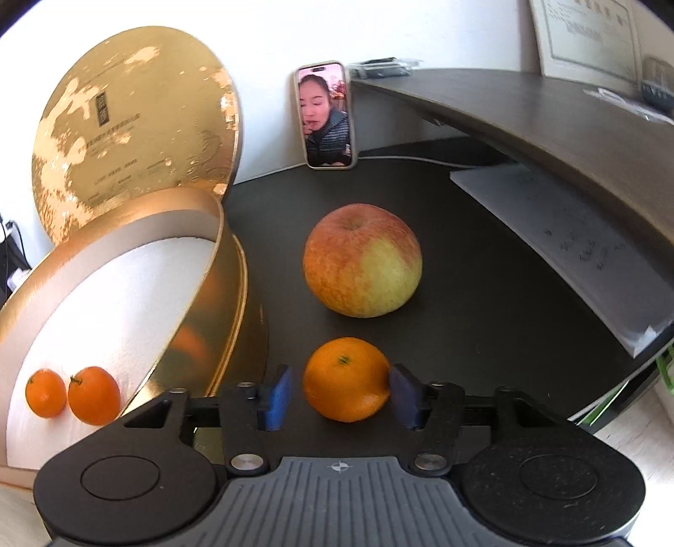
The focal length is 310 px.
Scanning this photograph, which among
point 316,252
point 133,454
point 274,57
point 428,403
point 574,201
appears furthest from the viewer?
point 274,57

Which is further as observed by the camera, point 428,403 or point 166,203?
point 166,203

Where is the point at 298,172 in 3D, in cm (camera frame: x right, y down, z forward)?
(-6.8, -18.4, 45.2)

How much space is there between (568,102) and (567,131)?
13.4 cm

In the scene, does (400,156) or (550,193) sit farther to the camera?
(400,156)

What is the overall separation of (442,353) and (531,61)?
24.06 inches

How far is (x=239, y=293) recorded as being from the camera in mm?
197

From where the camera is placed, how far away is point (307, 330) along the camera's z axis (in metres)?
0.227

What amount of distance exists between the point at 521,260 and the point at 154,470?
28.3cm

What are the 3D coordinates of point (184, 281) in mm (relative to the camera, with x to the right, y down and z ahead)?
(-151, -11, 273)

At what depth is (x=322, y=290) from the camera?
0.203 m

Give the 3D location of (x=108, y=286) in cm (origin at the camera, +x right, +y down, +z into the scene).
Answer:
(-28.2, -0.8, 29.9)

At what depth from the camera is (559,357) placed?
172 millimetres

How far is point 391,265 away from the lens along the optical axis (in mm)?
191

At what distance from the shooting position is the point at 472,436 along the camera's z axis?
0.136 metres

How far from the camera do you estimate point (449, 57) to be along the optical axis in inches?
15.44

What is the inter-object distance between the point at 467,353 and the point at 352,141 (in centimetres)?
33.8

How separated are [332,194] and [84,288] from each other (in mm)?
358

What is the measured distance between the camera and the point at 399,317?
0.221 meters

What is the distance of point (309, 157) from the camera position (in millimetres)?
439

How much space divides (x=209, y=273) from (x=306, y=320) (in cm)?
9.3

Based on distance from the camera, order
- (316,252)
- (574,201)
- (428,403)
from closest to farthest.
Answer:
(428,403), (316,252), (574,201)
